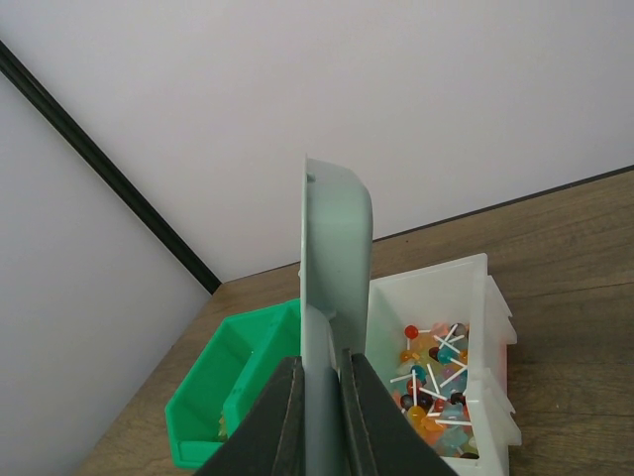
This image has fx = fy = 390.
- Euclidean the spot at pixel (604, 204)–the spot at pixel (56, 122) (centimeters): 93
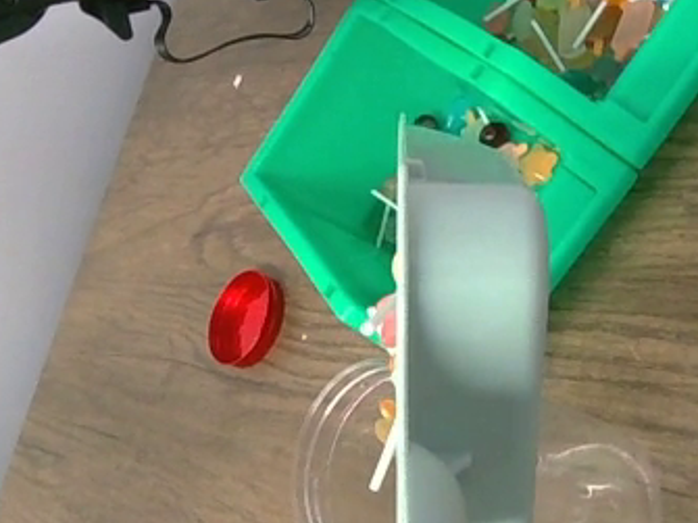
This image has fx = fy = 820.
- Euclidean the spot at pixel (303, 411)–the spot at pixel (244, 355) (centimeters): 6
